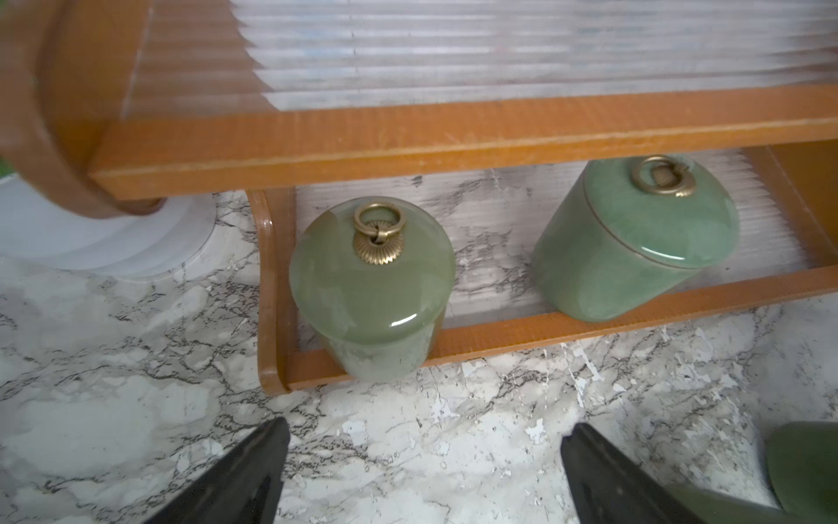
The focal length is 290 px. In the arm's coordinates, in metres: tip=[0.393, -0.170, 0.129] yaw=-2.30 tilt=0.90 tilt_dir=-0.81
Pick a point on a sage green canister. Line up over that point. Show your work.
Sage green canister: at (371, 271)
Going straight down, the gripper lands at: (406, 420)
Offset right in the picture ≈ -0.021 m
Offset up in the picture ≈ 0.055 m
Picture right, in the arm's axes = (cos(yaw), sin(yaw)) = (cos(-2.30), sin(-2.30)) = (-0.666, -0.746)
Picture up, in the arm's axes = (-sin(yaw), cos(yaw)) = (0.746, -0.666)
Move = offset right · picture right + offset up · picture up = -0.021 · (-0.666, -0.746) + 0.055 · (0.746, -0.666) = (0.055, -0.021) m
Target = tip + move = (0.393, -0.170) + (0.055, -0.021) = (0.448, -0.191) m
Length of the move = √(0.055² + (-0.021)²) = 0.059 m
Lined up already (within 0.02 m)? 0.059 ≥ 0.02, so no
